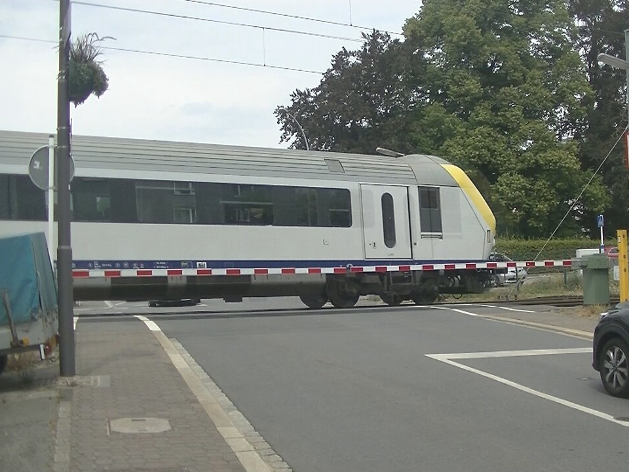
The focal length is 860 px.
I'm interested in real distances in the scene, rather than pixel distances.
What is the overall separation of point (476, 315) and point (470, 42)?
1184 inches

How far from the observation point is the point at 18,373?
34.8ft

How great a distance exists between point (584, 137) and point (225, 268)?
36.6 m

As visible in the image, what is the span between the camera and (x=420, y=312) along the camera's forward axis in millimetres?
19847

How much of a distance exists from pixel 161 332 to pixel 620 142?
4002 cm

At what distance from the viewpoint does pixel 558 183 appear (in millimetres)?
45649

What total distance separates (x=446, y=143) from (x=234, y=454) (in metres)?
38.9

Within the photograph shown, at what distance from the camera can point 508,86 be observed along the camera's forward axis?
4605 cm

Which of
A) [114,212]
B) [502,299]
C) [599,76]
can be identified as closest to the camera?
[114,212]

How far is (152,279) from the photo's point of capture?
65.2ft

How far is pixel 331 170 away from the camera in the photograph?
73.3 feet

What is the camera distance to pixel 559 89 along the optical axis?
4645 cm

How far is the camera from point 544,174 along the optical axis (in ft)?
149

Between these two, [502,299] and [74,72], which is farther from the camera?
[502,299]

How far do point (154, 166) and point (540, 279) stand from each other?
1926 cm

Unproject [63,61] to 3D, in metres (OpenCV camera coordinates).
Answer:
(-2.99, -2.08, 10.35)

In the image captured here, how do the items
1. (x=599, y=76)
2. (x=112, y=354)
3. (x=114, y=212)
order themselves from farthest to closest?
(x=599, y=76), (x=114, y=212), (x=112, y=354)

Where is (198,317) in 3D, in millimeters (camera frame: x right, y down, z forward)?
(-2596, 1824, 19306)

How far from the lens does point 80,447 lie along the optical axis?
7.23 meters

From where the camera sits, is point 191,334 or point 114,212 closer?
point 191,334

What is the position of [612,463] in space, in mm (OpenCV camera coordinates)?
(2431, 1850, 6887)

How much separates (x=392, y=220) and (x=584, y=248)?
24720 millimetres

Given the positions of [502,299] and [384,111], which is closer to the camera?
[502,299]
